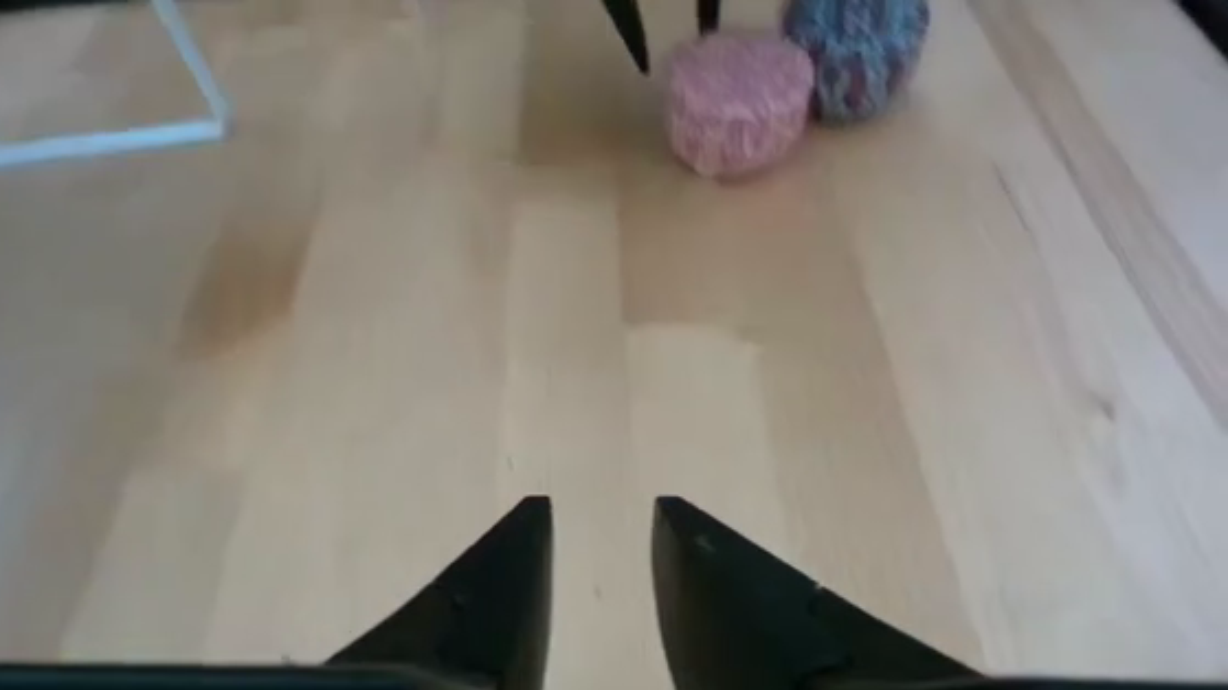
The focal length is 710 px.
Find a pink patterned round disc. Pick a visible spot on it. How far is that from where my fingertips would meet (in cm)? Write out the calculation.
Where the fingertips would meet: at (599, 528), depth ~ 11.0 cm
Pink patterned round disc: at (739, 75), depth ~ 29.7 cm
Forward = object depth - fingertip depth = 29.7 - 11.0 = 18.7 cm
Right of the fingertips ~ 7.6 cm
Down from the fingertips ~ -15.7 cm
Total distance = sqrt(forward**2 + right**2 + down**2) = sqrt(18.7**2 + 7.6**2 + (-15.7)**2) = 25.6 cm
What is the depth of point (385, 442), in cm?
26.4
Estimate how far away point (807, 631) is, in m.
0.07
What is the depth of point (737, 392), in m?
0.26
